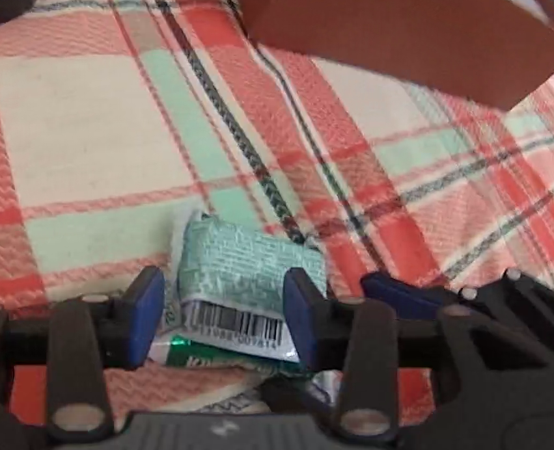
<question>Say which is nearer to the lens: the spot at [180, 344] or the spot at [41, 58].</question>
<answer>The spot at [180, 344]</answer>
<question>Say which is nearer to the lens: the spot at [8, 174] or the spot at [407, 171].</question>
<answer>The spot at [8, 174]</answer>
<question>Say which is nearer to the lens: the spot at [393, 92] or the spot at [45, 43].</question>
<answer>The spot at [45, 43]</answer>
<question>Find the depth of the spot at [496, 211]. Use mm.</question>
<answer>311 millimeters</answer>
